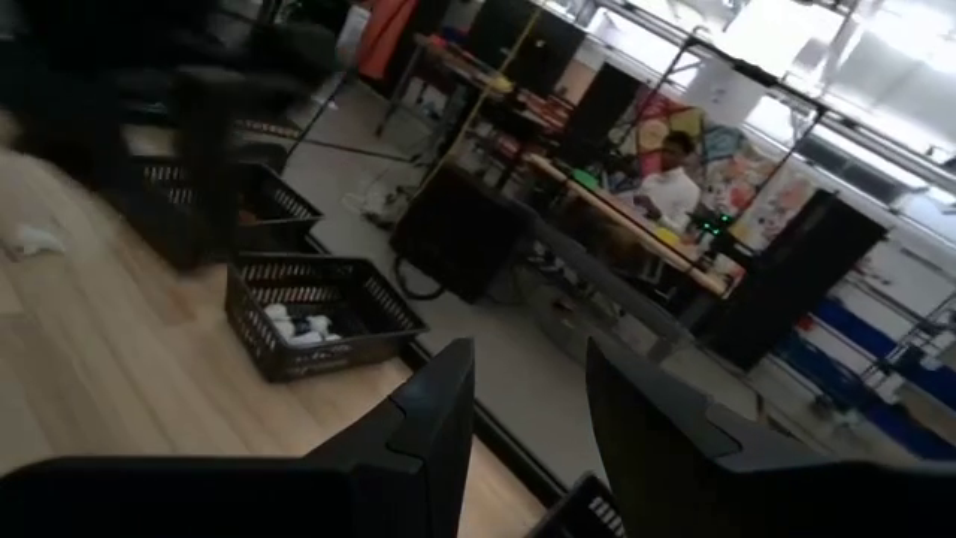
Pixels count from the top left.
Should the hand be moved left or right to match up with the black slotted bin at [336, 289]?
left
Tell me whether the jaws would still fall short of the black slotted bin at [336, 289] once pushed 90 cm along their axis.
No
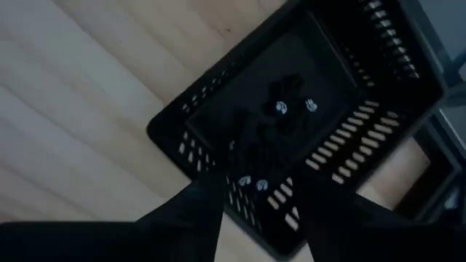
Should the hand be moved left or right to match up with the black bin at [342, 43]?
right
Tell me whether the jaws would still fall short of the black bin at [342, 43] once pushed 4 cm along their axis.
Yes
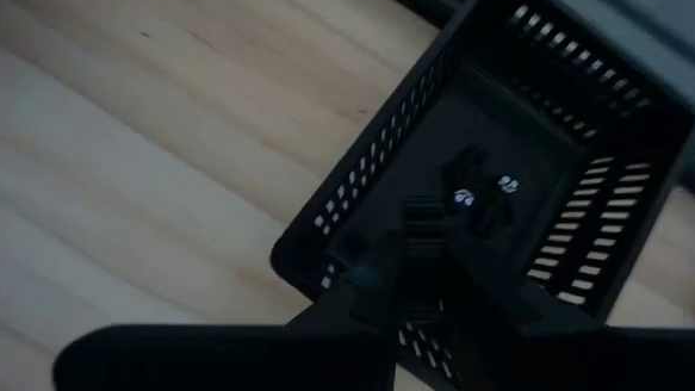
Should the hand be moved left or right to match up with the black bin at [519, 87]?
right
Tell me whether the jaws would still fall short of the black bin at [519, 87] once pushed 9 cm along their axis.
Yes
